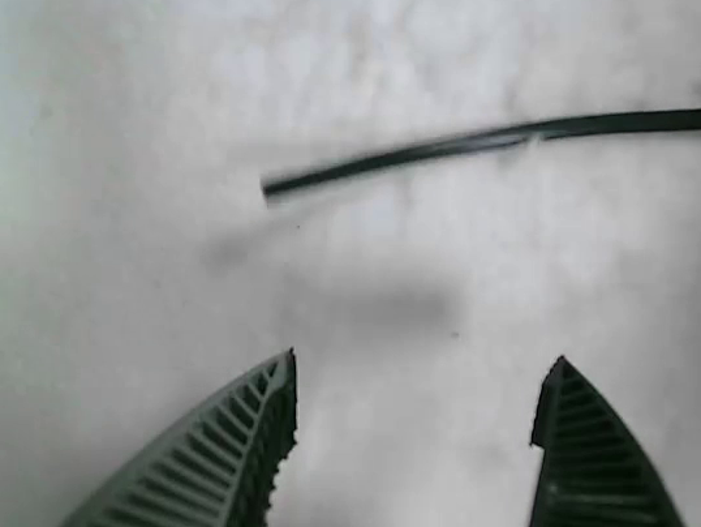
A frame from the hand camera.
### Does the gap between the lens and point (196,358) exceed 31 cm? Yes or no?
No.

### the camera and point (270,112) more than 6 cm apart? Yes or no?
Yes.

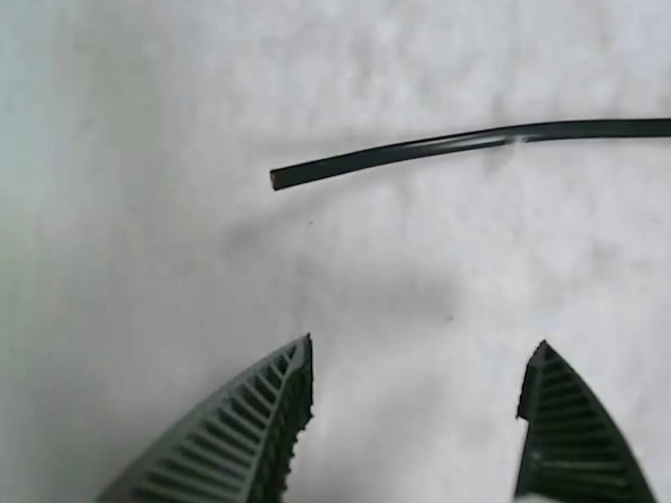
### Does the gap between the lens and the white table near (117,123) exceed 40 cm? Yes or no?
No.

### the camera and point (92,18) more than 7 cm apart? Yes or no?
Yes.

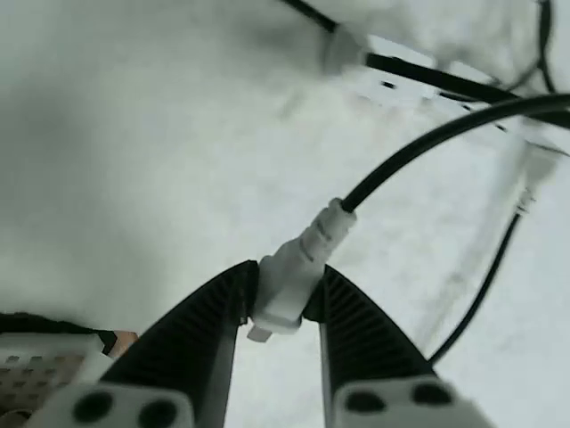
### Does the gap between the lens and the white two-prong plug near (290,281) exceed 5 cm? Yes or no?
Yes.

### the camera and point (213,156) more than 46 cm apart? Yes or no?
No.

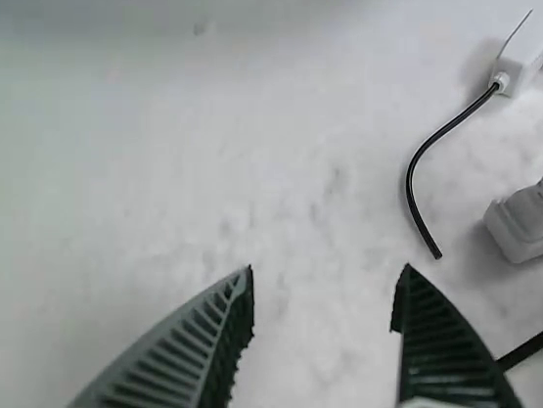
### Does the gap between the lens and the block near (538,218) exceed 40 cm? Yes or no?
No.

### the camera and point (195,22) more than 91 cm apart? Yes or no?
No.

